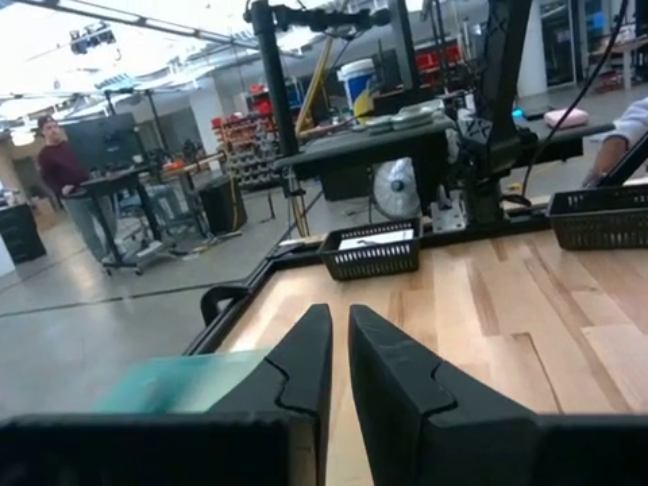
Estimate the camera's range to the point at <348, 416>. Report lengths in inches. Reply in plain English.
Roughly 14.7 inches from the viewpoint.

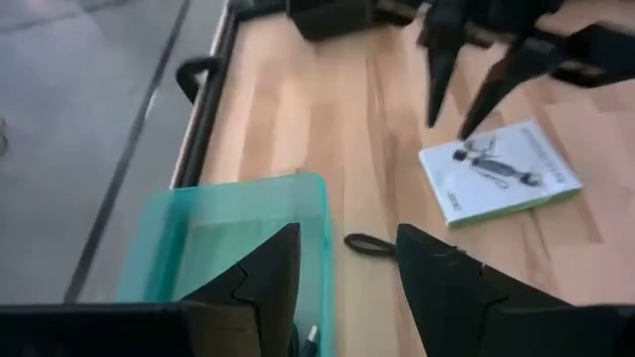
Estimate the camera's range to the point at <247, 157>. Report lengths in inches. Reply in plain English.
Roughly 15.6 inches from the viewpoint.

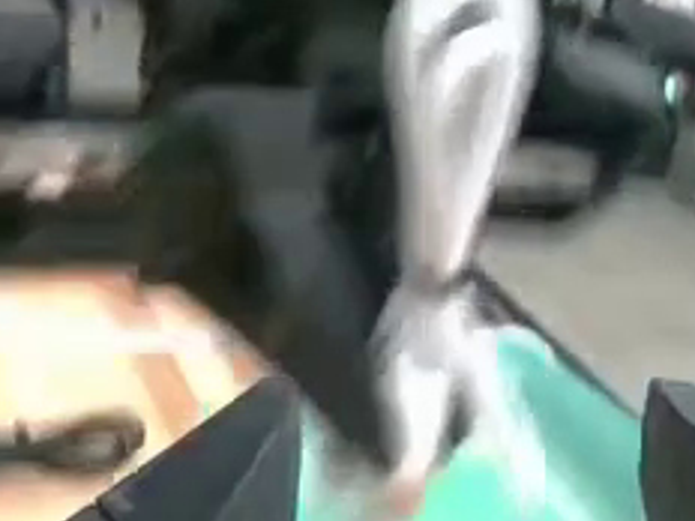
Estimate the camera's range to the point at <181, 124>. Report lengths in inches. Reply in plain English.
Roughly 7.8 inches from the viewpoint.

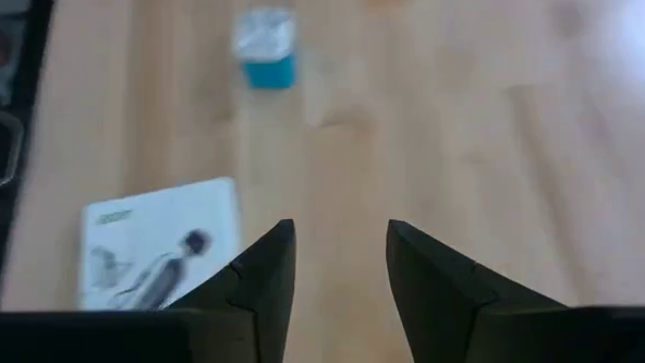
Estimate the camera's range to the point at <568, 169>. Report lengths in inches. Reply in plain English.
Roughly 8.6 inches from the viewpoint.

